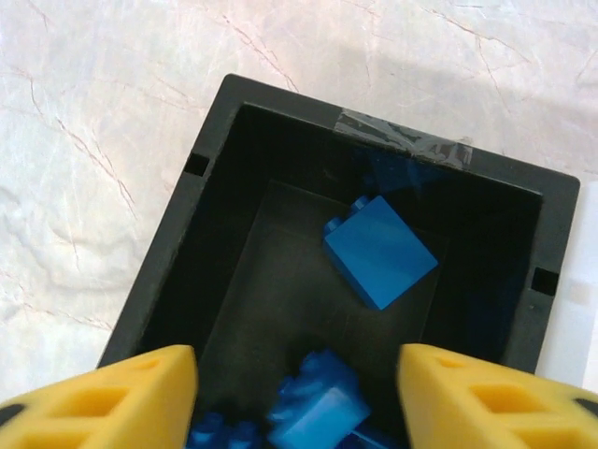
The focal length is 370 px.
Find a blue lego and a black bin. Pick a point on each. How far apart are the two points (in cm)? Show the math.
Blue lego: pixel (378, 254), depth ≈ 15.4 cm
Black bin: pixel (237, 282), depth ≈ 18.5 cm
Gap in the image plane ≈ 6.6 cm
Depth gap = 18.5 − 15.4 = 3.1 cm
Distance = √(gap in the image plane² + depth gap²) = √(6.6² + 3.1²) = 7.3 cm
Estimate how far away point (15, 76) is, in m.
0.223
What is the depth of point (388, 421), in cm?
16.3
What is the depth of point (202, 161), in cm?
12.1
